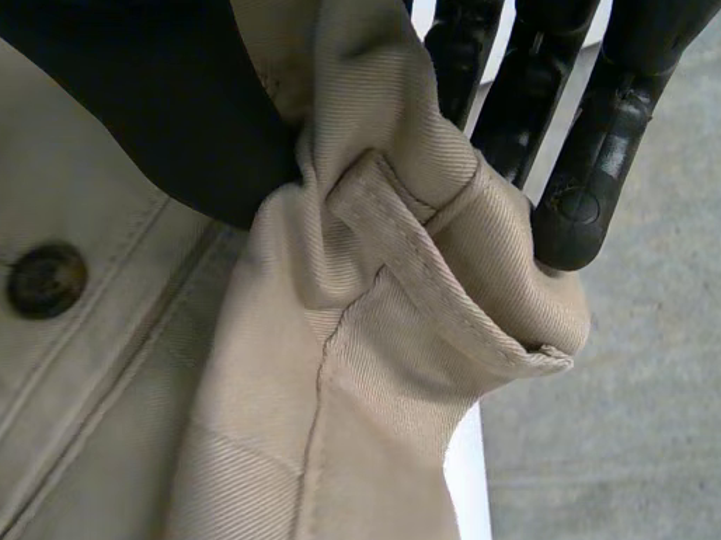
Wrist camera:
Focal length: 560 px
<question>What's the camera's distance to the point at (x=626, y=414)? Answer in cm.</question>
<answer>55.3 centimetres</answer>
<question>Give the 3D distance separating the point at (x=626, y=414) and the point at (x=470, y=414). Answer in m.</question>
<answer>0.158 metres</answer>
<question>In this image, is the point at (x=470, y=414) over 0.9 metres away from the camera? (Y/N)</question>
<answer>N</answer>
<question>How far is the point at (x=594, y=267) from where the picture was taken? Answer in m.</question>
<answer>0.635 metres</answer>
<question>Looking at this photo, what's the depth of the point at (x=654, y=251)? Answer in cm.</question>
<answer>60.9 centimetres</answer>
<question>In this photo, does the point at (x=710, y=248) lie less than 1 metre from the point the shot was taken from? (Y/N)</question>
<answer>Y</answer>
